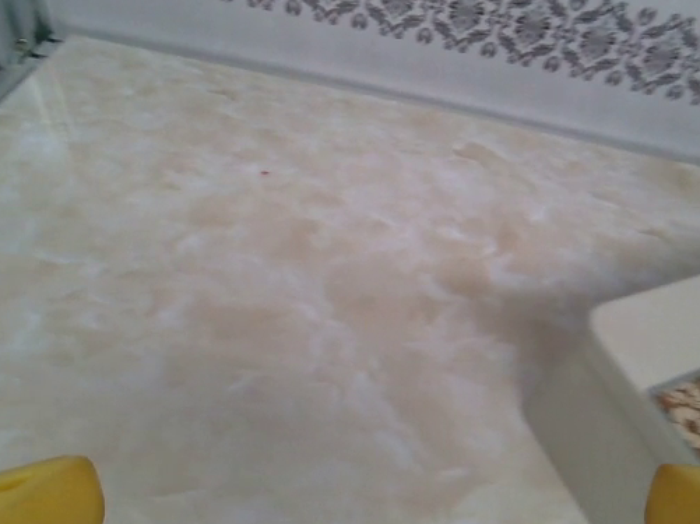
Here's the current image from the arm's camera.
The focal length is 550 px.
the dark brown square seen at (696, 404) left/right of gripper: Right
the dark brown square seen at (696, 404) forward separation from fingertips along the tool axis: 110 mm
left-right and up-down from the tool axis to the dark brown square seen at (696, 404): Right 131 mm / down 67 mm
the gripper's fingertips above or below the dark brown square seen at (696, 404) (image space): Below
